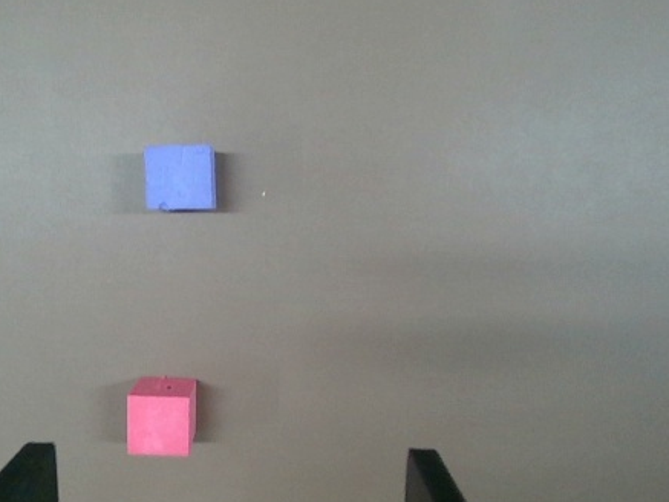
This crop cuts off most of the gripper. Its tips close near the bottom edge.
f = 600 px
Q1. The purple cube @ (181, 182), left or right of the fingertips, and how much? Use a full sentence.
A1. The off-center distance of the purple cube @ (181, 182) from the gripper centerline is 7 cm to the left.

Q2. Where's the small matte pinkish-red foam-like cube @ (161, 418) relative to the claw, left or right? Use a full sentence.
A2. To center on the small matte pinkish-red foam-like cube @ (161, 418), the arm must translate left.

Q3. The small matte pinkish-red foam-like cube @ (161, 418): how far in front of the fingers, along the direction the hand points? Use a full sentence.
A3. For the fingertips to be even with the small matte pinkish-red foam-like cube @ (161, 418), the arm must advance 40 cm.

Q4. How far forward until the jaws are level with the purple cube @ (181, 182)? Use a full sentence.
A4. To be level with the purple cube @ (181, 182), the gripper must still advance 40 cm.

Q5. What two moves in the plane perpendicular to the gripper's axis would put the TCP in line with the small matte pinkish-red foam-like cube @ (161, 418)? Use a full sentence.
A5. Aligning the claw with the small matte pinkish-red foam-like cube @ (161, 418) in the gripper's own frame takes 9 cm to the left and 13 cm down.

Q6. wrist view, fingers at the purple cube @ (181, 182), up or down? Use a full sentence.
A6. To point right at the purple cube @ (181, 182), the image-frame shift for the gripper is up.

